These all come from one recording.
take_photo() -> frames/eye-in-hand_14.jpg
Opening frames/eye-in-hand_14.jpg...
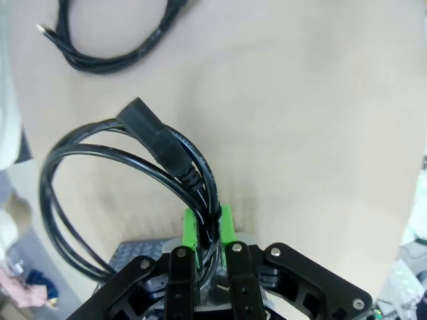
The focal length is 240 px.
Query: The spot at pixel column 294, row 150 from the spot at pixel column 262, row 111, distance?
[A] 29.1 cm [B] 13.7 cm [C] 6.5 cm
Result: C
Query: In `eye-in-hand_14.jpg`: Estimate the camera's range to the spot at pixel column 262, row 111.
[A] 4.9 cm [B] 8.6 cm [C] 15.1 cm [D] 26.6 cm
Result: D
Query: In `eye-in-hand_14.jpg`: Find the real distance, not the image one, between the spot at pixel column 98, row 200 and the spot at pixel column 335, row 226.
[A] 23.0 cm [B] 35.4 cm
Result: B
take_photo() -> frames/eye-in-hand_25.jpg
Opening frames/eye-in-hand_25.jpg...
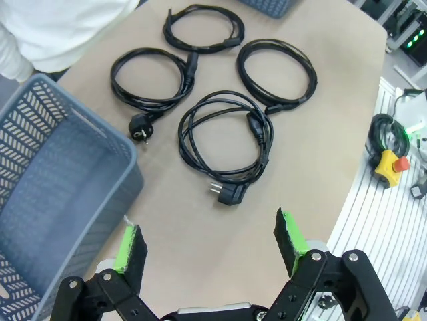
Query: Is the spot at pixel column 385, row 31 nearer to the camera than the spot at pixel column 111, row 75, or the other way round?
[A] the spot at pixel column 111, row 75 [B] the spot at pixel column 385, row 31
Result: A
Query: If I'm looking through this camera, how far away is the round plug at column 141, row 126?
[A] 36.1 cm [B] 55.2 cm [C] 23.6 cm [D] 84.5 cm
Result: A
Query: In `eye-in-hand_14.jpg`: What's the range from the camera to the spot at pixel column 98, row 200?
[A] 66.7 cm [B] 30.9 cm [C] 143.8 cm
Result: B
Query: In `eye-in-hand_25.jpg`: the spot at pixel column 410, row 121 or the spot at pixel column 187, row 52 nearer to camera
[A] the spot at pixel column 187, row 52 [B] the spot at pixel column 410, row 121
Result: A
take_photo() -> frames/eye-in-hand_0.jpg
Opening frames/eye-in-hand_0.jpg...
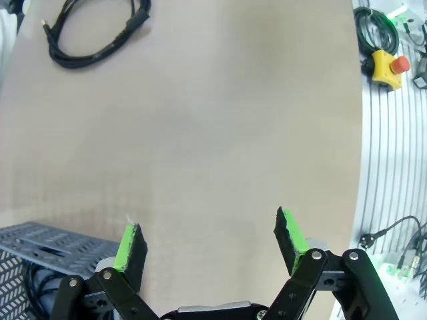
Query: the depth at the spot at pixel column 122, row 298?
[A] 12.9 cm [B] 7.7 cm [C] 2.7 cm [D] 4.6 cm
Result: B
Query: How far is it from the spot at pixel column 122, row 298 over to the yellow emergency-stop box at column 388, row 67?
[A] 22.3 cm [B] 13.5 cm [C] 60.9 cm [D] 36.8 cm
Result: C
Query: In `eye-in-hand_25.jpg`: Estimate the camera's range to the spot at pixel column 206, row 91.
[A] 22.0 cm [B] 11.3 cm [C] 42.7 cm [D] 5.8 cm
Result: C
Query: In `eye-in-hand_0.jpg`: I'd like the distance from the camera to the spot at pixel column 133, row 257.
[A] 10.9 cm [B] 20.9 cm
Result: A
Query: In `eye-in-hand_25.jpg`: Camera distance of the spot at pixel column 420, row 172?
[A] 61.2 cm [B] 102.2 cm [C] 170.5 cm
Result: A
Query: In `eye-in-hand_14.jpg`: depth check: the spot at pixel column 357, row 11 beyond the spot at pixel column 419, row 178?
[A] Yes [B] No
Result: B
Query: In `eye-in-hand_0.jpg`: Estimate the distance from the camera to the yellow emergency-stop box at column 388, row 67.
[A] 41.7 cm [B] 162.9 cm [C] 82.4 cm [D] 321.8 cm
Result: A
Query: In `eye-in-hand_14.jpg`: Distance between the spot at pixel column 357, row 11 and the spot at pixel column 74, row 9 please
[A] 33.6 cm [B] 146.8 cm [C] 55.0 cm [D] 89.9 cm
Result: A
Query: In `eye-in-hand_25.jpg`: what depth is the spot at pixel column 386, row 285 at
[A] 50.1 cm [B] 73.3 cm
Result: A
